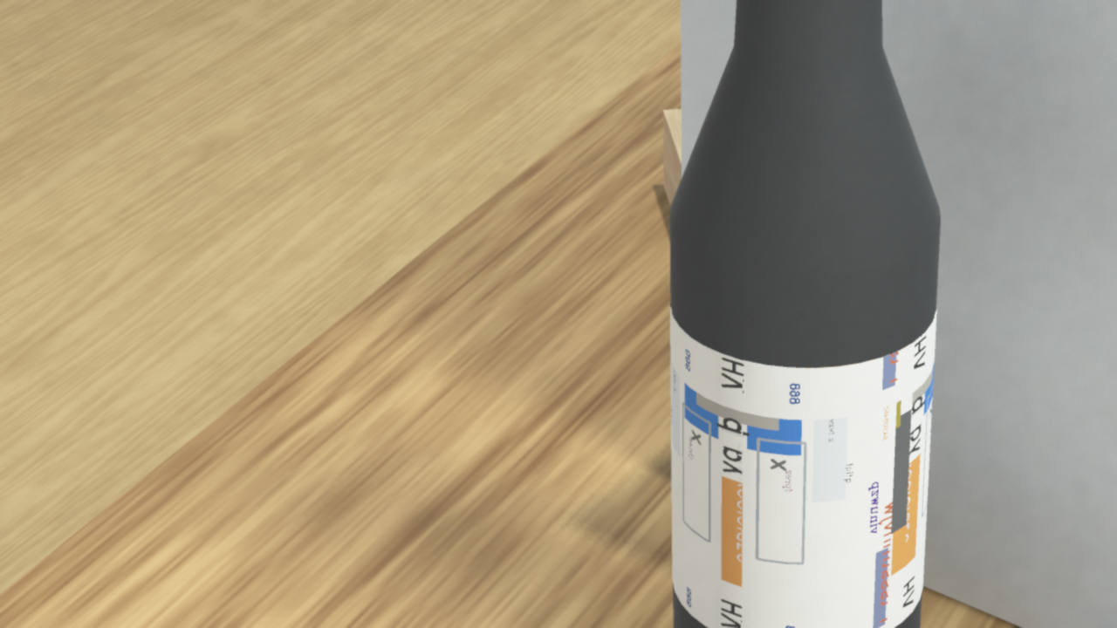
The camera sees the surface at (x=659, y=347) at a depth of 77 cm.
From where the picture was taken, the surface at (x=175, y=14) is about 270 cm away.
The camera depth at the surface at (x=1019, y=99) is 57 cm.
The camera sees the surface at (x=510, y=132) at a depth of 240 cm.
In camera coordinates, the surface at (x=48, y=3) has a depth of 275 cm.
